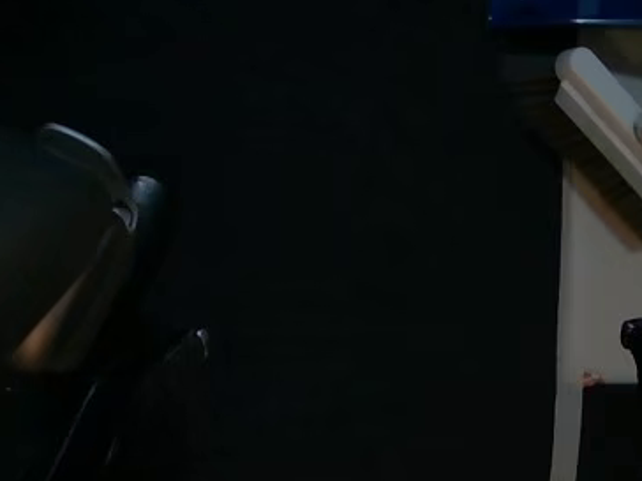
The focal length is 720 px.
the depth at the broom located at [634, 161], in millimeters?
558 millimeters
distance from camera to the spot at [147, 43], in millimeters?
550 millimeters
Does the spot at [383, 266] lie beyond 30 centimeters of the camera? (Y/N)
Y
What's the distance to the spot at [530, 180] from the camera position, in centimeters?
61.5 centimeters
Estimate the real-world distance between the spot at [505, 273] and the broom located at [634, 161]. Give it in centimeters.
14.1 centimeters
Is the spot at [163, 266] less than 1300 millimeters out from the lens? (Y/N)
Y
